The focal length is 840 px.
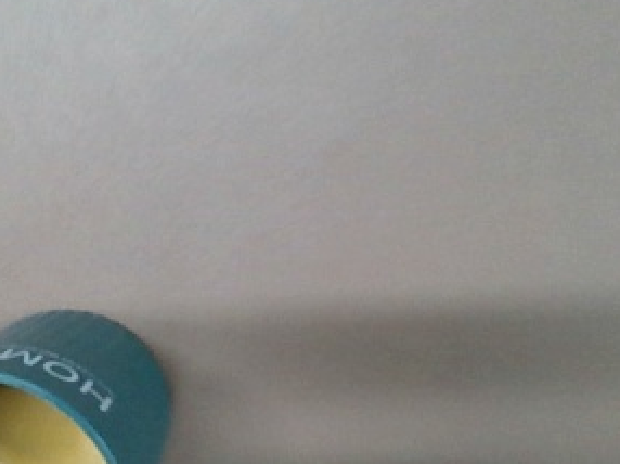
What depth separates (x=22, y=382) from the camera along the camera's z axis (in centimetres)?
20.3

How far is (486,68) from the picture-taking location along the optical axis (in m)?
0.291

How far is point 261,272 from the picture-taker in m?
0.295

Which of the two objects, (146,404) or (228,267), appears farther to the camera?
(228,267)

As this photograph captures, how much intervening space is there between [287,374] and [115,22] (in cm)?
13.6

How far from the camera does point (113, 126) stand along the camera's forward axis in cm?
28.8

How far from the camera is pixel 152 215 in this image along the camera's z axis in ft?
0.957

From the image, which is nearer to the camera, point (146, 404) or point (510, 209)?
point (146, 404)

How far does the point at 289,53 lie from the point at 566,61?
8.9cm

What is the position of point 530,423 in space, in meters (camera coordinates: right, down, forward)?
(0.075, 0.067, 0.303)

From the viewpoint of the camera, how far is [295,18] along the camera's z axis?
0.287 metres

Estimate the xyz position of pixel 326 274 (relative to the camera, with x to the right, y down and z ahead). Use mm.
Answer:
(5, 15, 296)

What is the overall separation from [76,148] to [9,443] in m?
0.109

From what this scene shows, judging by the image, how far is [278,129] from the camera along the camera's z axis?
29.0 cm

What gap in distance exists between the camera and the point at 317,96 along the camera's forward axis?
28.9cm

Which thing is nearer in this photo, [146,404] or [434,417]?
[146,404]

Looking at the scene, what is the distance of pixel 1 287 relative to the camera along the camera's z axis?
293mm

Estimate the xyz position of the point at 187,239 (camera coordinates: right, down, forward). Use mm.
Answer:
(-43, 3, 293)

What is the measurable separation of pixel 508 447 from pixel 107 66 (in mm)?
193

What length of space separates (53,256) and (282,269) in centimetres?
8.2

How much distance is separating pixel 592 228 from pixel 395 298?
6.8cm
